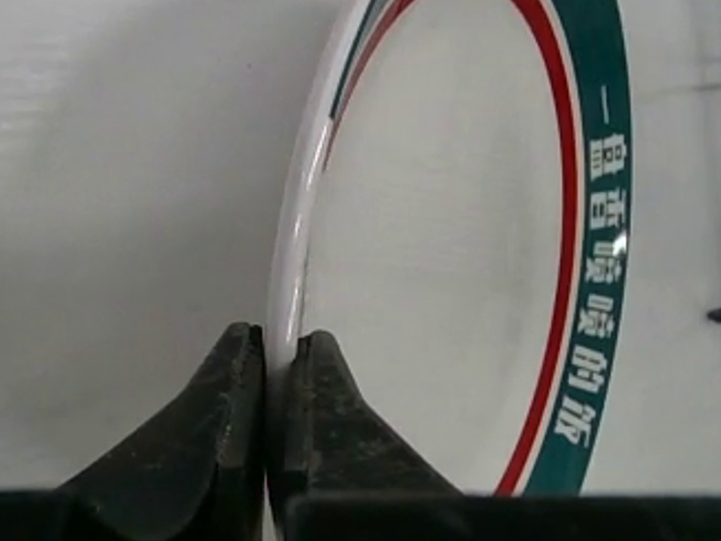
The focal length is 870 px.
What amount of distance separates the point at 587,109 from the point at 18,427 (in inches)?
6.86

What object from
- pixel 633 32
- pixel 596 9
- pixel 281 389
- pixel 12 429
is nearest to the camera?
pixel 281 389

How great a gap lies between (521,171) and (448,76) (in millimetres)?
41

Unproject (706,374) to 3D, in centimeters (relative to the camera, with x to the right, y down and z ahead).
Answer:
(14.3, 4.3, 36.4)

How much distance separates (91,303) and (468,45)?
0.376 ft

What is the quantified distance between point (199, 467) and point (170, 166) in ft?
0.517

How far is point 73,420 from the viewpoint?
0.219 meters

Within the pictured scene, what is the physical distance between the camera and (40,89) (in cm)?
21.3

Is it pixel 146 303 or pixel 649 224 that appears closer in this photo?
pixel 146 303

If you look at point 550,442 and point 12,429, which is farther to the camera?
point 550,442

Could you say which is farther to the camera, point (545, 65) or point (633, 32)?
point (633, 32)

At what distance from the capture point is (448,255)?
0.209 meters

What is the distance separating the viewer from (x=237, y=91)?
0.243 m

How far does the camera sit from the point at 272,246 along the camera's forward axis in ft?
0.820

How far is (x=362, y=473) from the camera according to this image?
86mm

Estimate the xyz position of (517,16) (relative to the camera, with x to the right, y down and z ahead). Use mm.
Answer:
(38, -62, 212)

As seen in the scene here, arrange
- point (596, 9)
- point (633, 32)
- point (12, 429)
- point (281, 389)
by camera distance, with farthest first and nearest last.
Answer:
point (633, 32) → point (596, 9) → point (12, 429) → point (281, 389)

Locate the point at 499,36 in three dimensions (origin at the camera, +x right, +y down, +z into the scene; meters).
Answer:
(0.033, -0.056, 0.208)

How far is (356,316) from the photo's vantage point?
0.616 ft

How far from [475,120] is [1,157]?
11.6 centimetres

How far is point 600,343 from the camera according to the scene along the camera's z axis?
0.831ft

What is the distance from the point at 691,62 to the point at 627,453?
159 mm

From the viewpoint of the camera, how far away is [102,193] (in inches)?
8.74
